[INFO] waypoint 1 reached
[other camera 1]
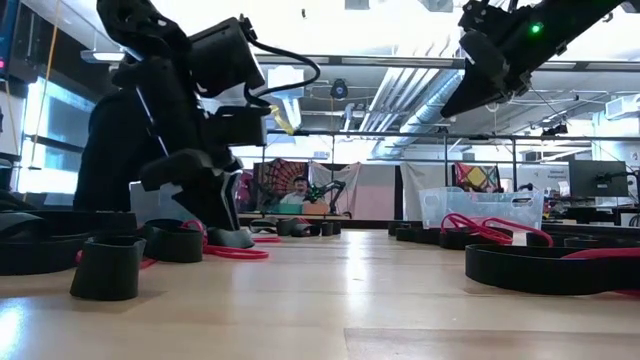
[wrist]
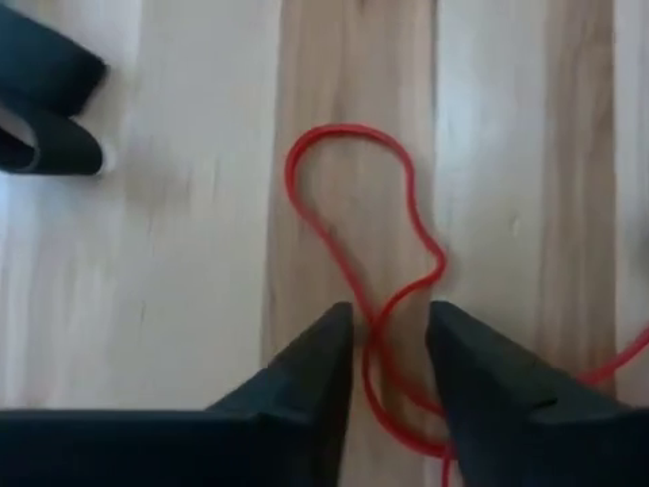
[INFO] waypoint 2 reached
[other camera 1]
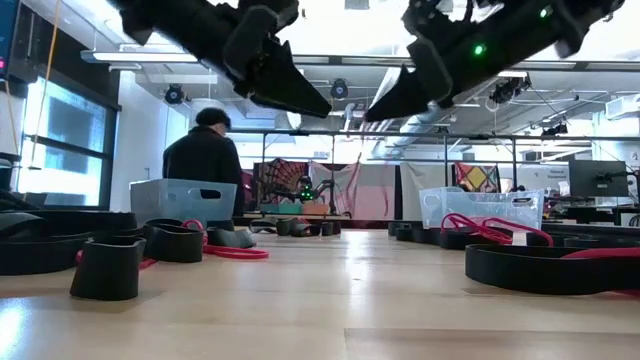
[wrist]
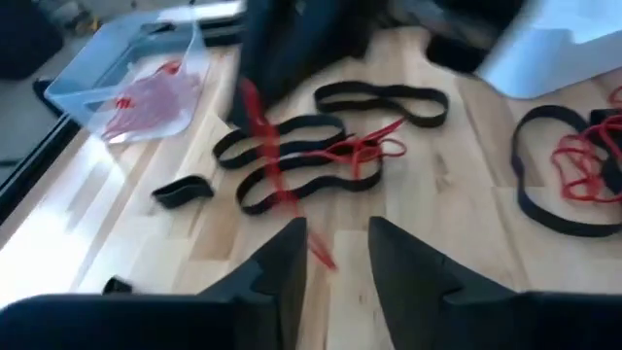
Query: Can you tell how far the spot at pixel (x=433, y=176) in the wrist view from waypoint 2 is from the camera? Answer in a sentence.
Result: The camera sees the spot at pixel (x=433, y=176) in the wrist view from waypoint 2 at a depth of 28.7 centimetres.
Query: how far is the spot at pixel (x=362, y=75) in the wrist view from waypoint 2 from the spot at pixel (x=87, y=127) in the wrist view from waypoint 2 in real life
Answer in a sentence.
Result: Between the spot at pixel (x=87, y=127) in the wrist view from waypoint 2 and the spot at pixel (x=362, y=75) in the wrist view from waypoint 2, the distance is 34.2 centimetres.
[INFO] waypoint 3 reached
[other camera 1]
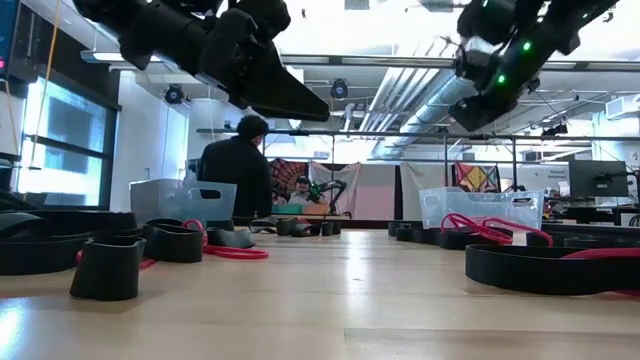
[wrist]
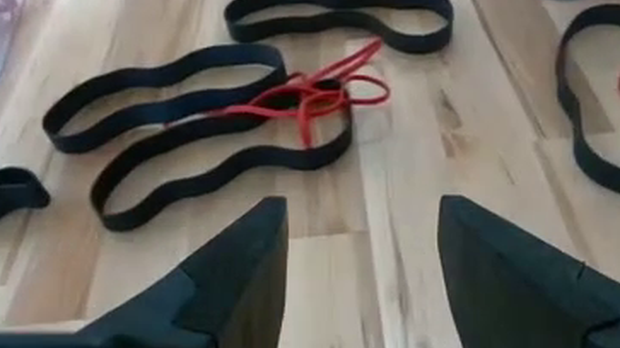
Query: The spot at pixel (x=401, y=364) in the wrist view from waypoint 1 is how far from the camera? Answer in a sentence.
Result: Relative to the camera, the spot at pixel (x=401, y=364) in the wrist view from waypoint 1 sits at a depth of 10.7 centimetres.
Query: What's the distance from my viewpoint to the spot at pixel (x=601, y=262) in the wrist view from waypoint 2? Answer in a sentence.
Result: Measured from the camera, the spot at pixel (x=601, y=262) in the wrist view from waypoint 2 is 21.7 centimetres away.
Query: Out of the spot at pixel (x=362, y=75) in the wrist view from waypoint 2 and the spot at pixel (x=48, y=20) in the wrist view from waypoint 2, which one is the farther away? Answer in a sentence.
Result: Measured from the camera, the farther of the spot at pixel (x=362, y=75) in the wrist view from waypoint 2 and the spot at pixel (x=48, y=20) in the wrist view from waypoint 2 is the spot at pixel (x=48, y=20) in the wrist view from waypoint 2.
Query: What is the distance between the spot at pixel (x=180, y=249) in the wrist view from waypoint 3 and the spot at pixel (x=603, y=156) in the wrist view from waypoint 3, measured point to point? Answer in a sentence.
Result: Measured in 3D, the distance from the spot at pixel (x=180, y=249) in the wrist view from waypoint 3 to the spot at pixel (x=603, y=156) in the wrist view from waypoint 3 is 21.2 centimetres.
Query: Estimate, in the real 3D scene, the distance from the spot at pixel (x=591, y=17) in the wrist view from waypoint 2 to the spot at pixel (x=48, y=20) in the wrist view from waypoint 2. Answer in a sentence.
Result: Measured point to point, the spot at pixel (x=591, y=17) in the wrist view from waypoint 2 and the spot at pixel (x=48, y=20) in the wrist view from waypoint 2 are 380.1 centimetres apart.
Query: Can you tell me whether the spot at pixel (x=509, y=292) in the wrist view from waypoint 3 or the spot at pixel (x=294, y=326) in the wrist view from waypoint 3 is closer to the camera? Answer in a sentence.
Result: The nearer to the camera, of the spot at pixel (x=509, y=292) in the wrist view from waypoint 3 and the spot at pixel (x=294, y=326) in the wrist view from waypoint 3, is the spot at pixel (x=509, y=292) in the wrist view from waypoint 3.
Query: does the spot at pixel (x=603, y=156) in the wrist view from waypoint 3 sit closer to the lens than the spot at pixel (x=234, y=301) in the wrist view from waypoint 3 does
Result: No
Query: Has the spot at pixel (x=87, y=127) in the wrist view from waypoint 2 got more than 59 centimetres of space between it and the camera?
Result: No
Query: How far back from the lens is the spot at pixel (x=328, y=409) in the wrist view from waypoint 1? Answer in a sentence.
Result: The spot at pixel (x=328, y=409) in the wrist view from waypoint 1 sits 6.5 centimetres from the camera.
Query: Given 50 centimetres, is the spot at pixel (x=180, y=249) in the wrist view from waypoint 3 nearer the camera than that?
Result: Yes
